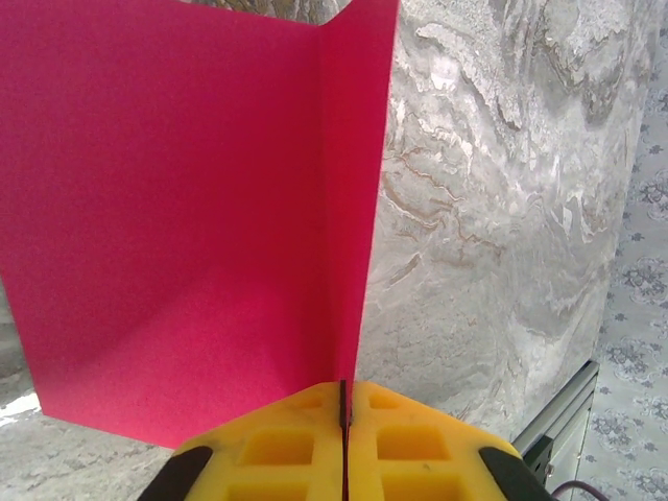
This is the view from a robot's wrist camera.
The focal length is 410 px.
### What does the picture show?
A yellow gripper holds the edge of a folded red sheet over a grey marble-patterned surface, with floral-patterned wallpaper or covering at the right.

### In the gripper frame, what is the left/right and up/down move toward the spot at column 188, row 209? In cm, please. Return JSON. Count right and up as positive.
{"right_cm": -4.1, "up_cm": 3.5}

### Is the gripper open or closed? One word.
Closed

